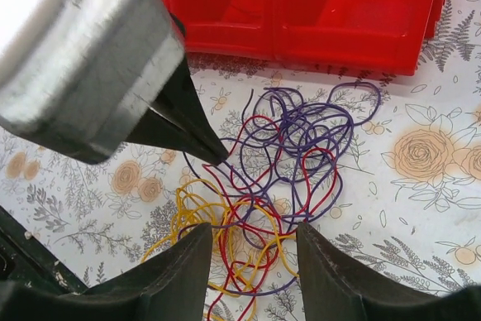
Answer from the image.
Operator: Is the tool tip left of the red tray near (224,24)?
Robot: no
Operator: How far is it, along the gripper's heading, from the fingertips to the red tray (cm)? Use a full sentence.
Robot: The axial distance from the jaws to the red tray is 23.4 centimeters.
